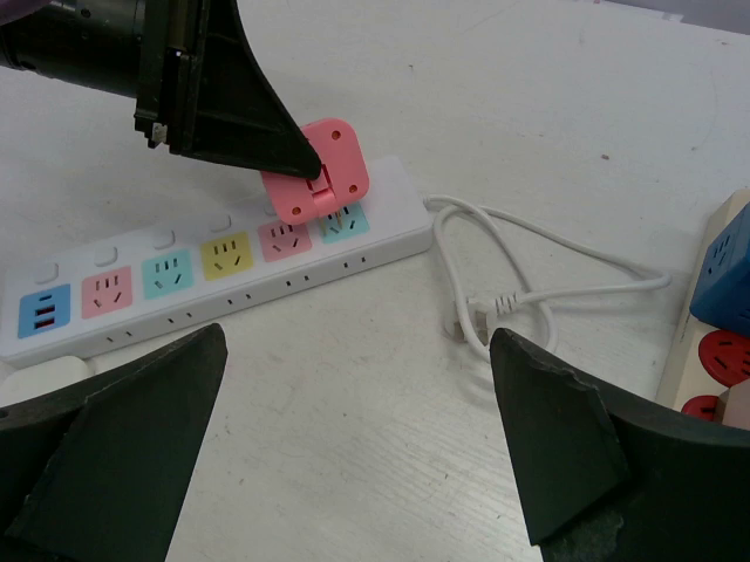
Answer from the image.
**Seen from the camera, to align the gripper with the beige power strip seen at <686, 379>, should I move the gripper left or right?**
right

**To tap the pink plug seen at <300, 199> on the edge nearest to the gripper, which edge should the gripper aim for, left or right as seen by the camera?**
right

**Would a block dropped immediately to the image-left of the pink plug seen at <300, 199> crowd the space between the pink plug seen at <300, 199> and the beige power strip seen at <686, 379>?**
no

